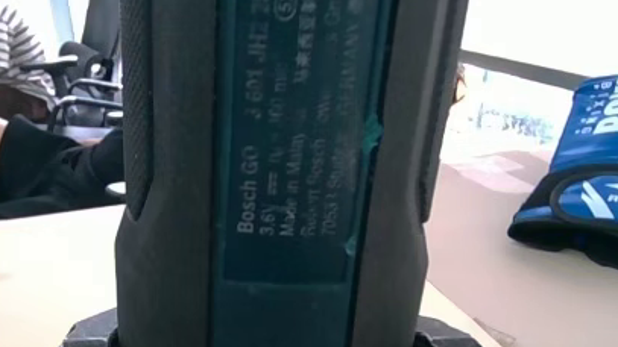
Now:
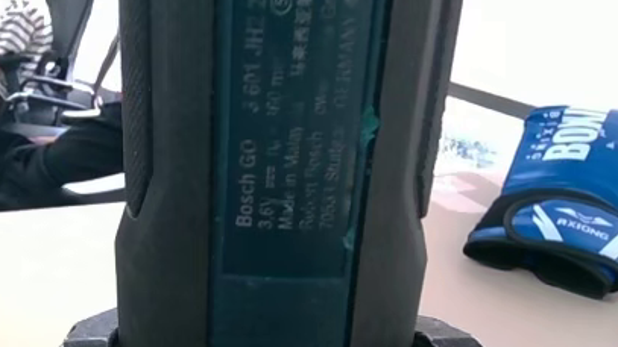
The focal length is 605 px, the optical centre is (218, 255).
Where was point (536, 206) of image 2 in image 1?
[585, 183]
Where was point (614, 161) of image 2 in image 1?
out of view
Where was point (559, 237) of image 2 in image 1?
[610, 214]
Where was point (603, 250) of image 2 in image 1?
out of view
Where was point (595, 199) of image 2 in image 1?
out of view
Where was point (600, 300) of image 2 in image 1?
out of view
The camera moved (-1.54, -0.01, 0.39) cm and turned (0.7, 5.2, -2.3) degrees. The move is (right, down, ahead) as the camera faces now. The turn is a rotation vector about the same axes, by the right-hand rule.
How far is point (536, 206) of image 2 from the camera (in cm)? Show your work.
In image 1: (585, 183)
Lens distortion: small
Corrected for the turn = (585, 183) rotated by (-0.7, -5.2, 2.3) degrees = (516, 207)
Disparity in x = 516 - 536 = -20 px
Pixels from centre = 516 - 218 = 298 px
Depth = (focal length * move right - pixels from centre * move ahead) / disparity = (605 * (-1.54) - 298 * 0.39) / (-20) = (-931.7 - 116.22) / (-20) = -1047.92 / (-20) = 52.4 cm
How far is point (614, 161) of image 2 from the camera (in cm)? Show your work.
In image 1: out of view, so can't triangulate
Estimated depth: about 55.7 cm
